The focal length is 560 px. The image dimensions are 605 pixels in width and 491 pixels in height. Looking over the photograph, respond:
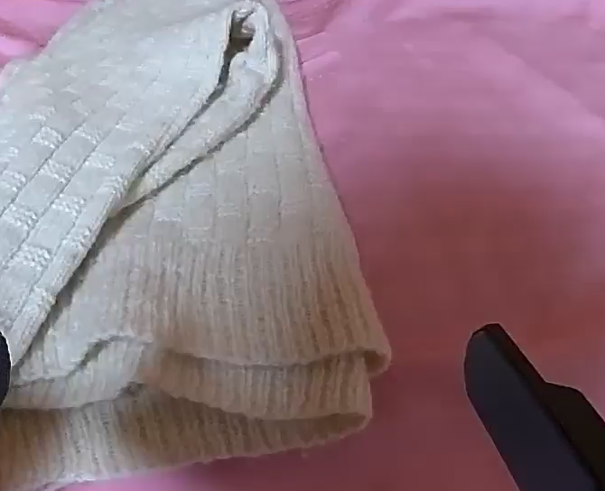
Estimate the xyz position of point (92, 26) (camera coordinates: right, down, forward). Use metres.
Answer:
(-0.159, -0.166, 0.382)

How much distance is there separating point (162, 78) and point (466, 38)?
0.281 meters

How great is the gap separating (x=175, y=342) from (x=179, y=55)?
0.211m

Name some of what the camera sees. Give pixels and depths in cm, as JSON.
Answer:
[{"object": "pink blanket", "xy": [600, 161], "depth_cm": 37.1}, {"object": "cream knit sweater", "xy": [131, 197], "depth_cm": 29.3}]

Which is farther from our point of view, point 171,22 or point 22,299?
point 171,22

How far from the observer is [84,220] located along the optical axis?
10.40 inches

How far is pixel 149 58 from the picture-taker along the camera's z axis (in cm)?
35.5

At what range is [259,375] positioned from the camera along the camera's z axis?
236 mm

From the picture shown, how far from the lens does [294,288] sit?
0.263 metres

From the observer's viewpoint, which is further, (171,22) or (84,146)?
(171,22)

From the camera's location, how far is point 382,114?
0.377m

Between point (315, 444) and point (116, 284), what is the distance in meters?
0.120

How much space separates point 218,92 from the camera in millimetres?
343

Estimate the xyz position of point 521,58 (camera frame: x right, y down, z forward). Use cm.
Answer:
(19.9, -16.0, 45.2)

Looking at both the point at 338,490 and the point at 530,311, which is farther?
the point at 530,311

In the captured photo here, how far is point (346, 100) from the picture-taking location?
0.380 metres

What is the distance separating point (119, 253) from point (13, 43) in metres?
0.298

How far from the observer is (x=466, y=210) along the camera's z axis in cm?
32.3
